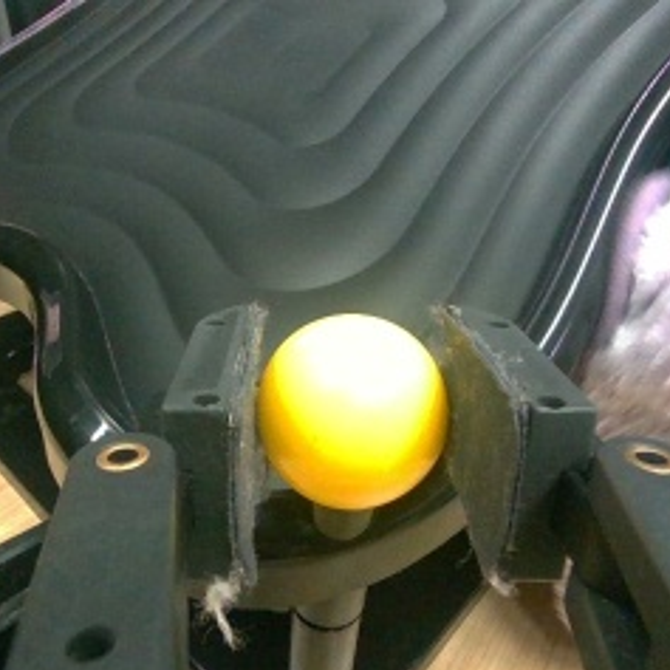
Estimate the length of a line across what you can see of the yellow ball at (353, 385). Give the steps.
True size ≈ 2.7 cm
Opposite edges: (353, 315), (353, 507)
Size in pixels = 507 - 315 = 192 px
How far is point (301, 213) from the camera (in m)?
0.182
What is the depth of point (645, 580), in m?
0.055
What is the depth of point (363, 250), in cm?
17.1
